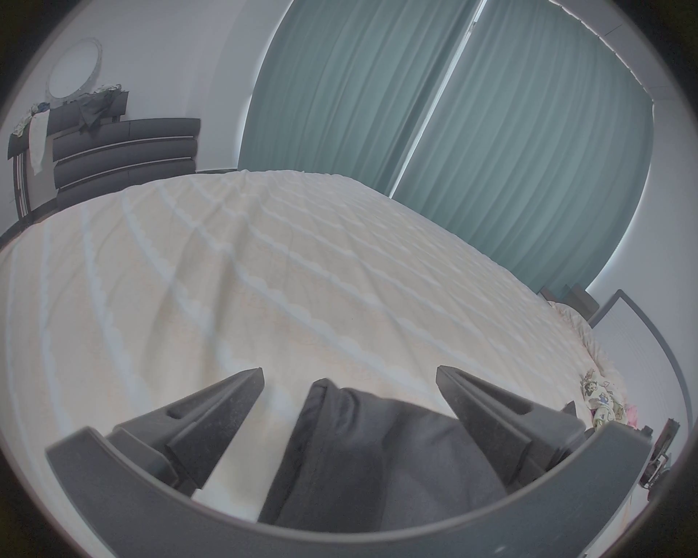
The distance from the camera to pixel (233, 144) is 1.550 m.
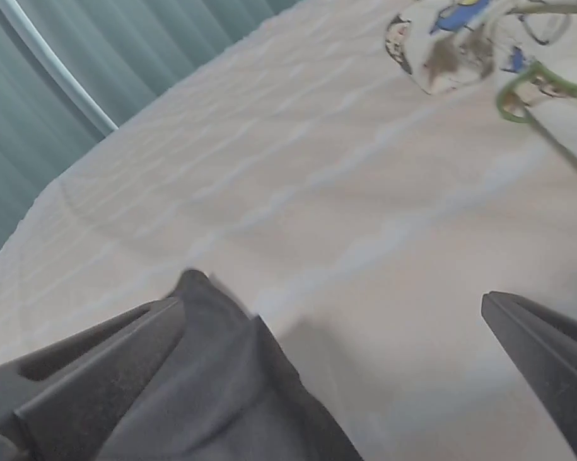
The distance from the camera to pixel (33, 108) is 1.225 m.
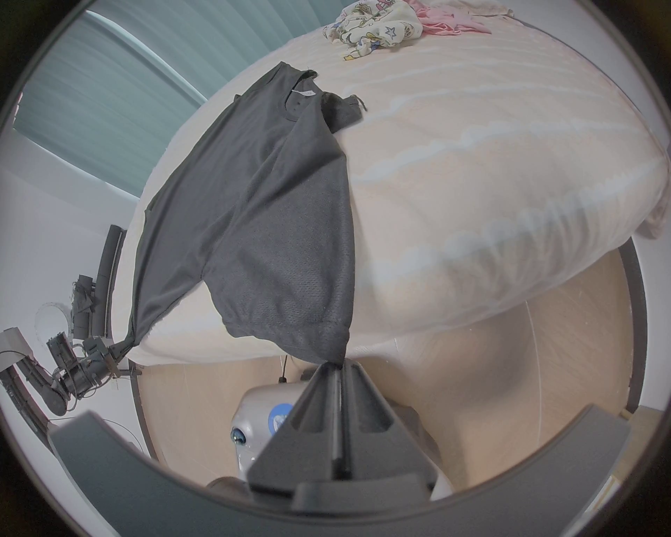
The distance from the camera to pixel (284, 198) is 0.140 m.
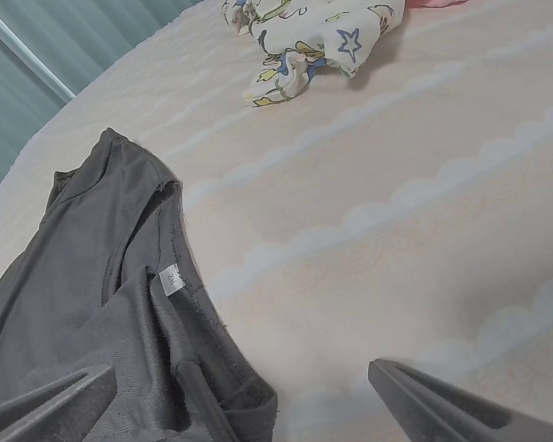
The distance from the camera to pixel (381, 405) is 0.092 m.
